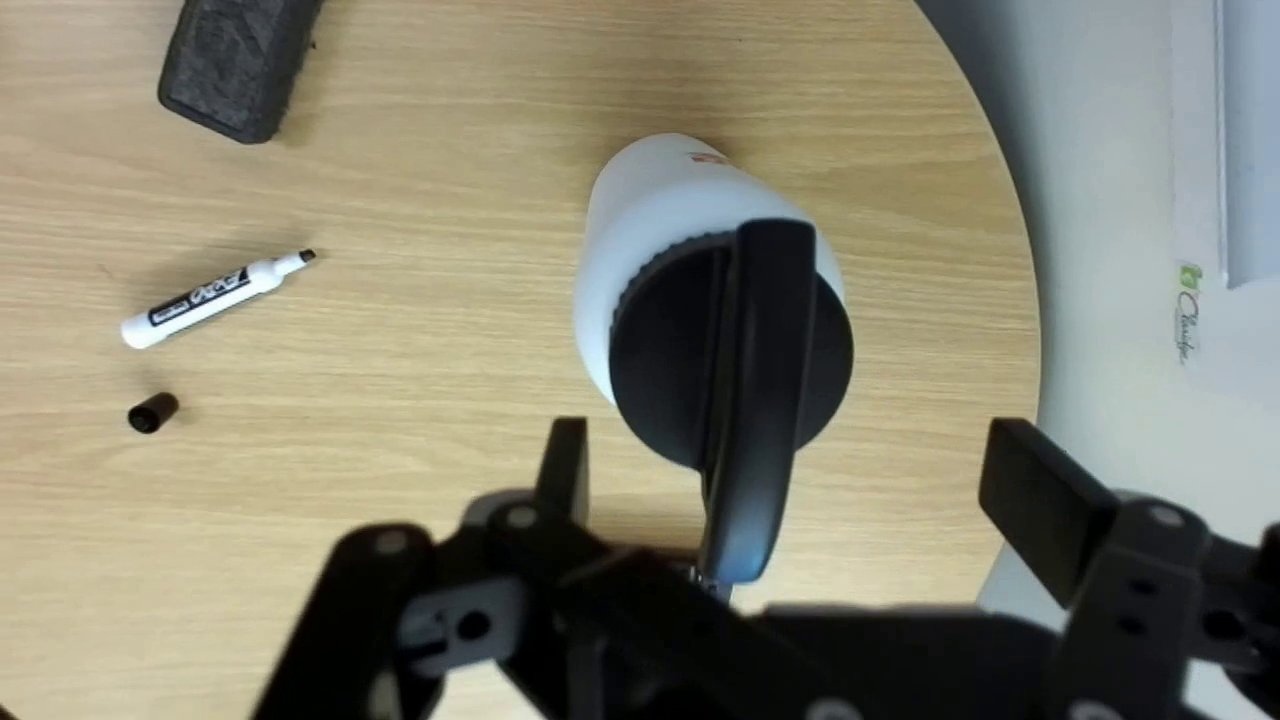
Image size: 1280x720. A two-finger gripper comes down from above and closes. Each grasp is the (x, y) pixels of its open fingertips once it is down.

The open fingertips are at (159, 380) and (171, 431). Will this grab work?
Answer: Yes

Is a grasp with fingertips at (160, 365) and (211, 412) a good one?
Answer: No

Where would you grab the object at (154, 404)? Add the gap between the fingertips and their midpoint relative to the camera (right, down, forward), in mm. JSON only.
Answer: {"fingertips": [[136, 383], [186, 430]], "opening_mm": 39, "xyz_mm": [-293, 27, 445]}

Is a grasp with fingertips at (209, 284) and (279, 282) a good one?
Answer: No

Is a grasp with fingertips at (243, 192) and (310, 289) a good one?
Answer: No

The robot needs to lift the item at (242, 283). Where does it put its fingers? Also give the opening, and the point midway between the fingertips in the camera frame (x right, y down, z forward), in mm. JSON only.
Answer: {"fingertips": [[206, 261], [246, 319]], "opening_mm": 38, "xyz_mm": [-242, -41, 424]}

